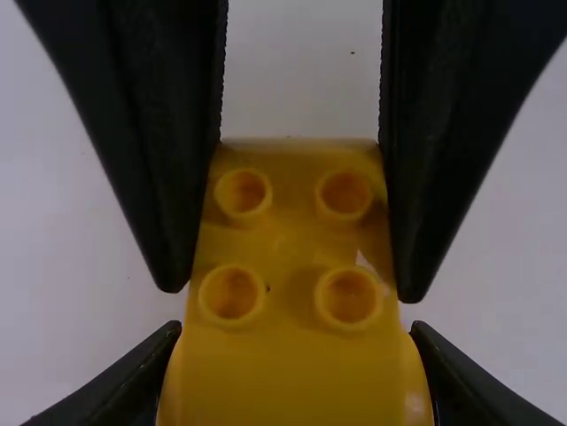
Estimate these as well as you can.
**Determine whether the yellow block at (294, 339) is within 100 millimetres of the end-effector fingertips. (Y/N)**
Y

